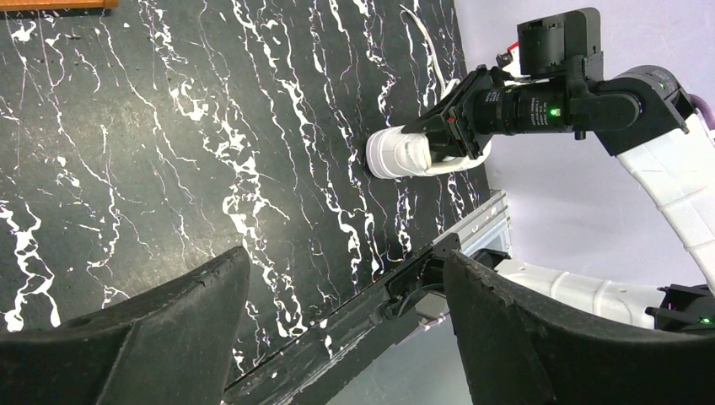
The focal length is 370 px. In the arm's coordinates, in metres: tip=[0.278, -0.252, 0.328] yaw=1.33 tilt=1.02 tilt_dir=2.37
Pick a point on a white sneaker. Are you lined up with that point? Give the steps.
White sneaker: pixel (398, 151)
Spot straight below the gripper: (162, 210)
Offset right in the picture ≈ 0.287 m
Offset up in the picture ≈ 0.076 m
Picture right, in the arm's axes = (cos(yaw), sin(yaw)) = (cos(1.33), sin(1.33)) = (0.238, 0.971)
Picture up, in the arm's axes = (-sin(yaw), cos(yaw)) = (-0.971, 0.238)
Move = offset right × picture right + offset up × picture up = 0.287 × (0.238, 0.971) + 0.076 × (-0.971, 0.238) = (-0.005, 0.297) m
Goal = tip + move = (0.278, -0.252) + (-0.005, 0.297) = (0.273, 0.045) m
Length of the move = √((-0.005)² + 0.297²) = 0.297 m
Lined up (within 0.02 m)? 0.297 ≥ 0.02, so no
